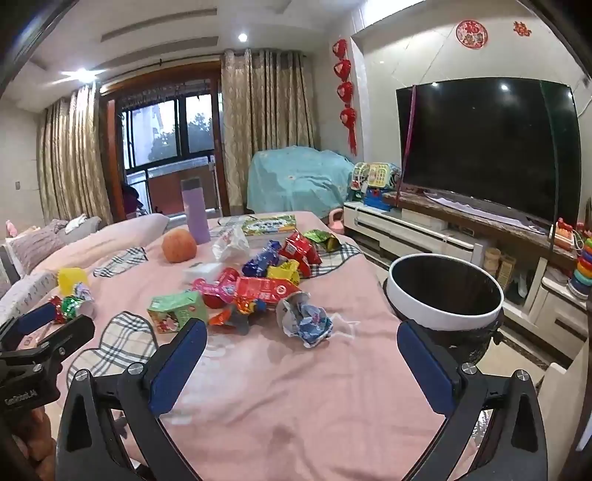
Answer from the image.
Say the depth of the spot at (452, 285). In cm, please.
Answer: about 36.0 cm
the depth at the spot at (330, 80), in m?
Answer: about 2.047 m
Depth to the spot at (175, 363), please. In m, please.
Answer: about 0.072 m
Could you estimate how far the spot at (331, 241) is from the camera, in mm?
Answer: about 489 mm
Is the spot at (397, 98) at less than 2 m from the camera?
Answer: yep
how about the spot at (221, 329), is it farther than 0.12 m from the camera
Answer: yep
